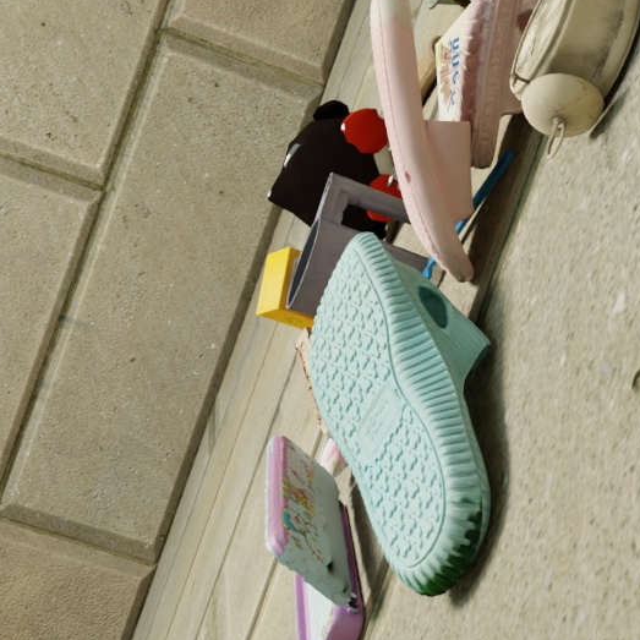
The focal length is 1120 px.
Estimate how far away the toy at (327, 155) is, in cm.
123.5
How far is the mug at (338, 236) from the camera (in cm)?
96.2
